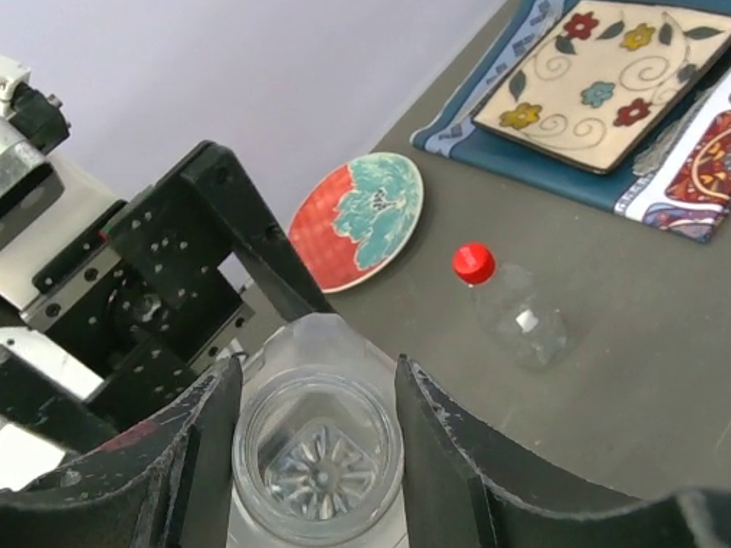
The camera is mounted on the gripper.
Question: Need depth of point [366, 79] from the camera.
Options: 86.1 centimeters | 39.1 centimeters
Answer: 86.1 centimeters

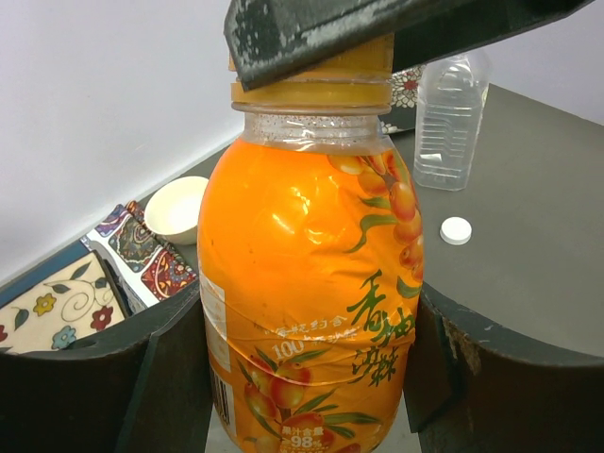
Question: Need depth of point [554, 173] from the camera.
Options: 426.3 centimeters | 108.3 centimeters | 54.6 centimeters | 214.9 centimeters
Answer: 54.6 centimeters

